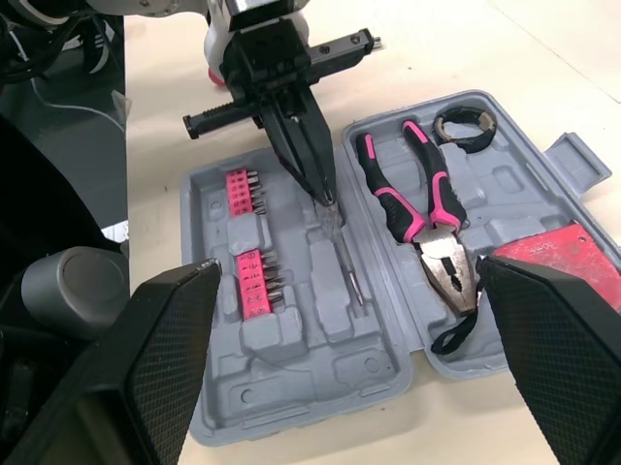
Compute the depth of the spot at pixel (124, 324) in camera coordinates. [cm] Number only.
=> 6.5
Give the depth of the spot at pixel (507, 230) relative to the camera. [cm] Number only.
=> 22.7
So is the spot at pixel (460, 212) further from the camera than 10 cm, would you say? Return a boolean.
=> true
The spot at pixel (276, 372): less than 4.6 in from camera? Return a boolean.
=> false
